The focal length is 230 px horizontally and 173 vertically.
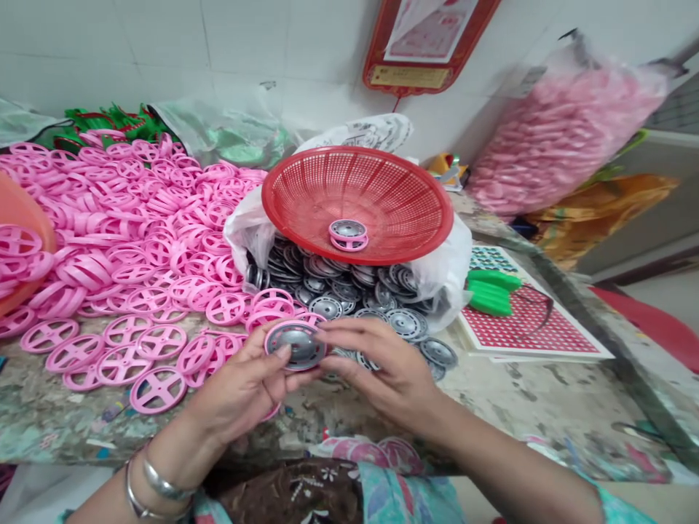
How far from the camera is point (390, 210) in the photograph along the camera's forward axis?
475 mm

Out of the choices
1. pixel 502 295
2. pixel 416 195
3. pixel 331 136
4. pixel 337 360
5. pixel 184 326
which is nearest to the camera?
pixel 337 360

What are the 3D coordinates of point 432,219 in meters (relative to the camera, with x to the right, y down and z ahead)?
(0.126, -0.092, 0.416)

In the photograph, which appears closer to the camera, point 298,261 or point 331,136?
point 298,261

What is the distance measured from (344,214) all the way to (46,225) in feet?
1.735

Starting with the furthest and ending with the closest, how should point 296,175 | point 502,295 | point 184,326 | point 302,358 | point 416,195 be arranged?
point 502,295 > point 416,195 > point 296,175 > point 184,326 > point 302,358

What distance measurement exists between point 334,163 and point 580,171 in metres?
0.987

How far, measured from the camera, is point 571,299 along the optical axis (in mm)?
608

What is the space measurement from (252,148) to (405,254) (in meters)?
0.651

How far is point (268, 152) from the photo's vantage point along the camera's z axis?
677 mm

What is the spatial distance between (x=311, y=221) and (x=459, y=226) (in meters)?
0.290

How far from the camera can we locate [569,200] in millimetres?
1350

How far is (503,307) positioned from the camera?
1.574 ft

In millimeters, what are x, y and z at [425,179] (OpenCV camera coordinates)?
(118, -184, 427)

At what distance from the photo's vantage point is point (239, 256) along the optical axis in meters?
0.339

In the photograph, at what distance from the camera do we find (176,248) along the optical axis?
0.344m

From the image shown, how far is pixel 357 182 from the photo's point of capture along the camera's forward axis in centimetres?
47.0

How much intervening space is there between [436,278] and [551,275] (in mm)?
410

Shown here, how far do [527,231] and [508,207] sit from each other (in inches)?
14.48

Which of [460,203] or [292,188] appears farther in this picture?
[460,203]

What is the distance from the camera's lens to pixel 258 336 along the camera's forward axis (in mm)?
227

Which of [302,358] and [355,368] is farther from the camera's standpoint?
[302,358]

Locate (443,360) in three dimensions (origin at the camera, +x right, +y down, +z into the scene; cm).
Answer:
(13.3, 19.8, 39.8)
